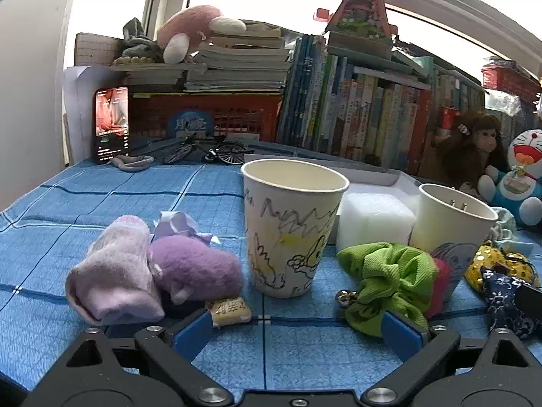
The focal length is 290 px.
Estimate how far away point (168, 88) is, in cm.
50.6
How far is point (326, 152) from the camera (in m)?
0.664
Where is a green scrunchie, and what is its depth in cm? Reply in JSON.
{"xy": [397, 275], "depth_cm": 18.0}
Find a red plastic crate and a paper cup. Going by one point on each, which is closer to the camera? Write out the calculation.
Red plastic crate: at (508, 80), depth: about 59.5 cm
Paper cup: at (293, 198), depth: about 17.2 cm
Comparison: 17.2 < 59.5
Closer: paper cup
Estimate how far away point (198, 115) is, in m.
0.547
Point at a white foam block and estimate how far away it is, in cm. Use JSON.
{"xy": [370, 217], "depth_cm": 23.2}
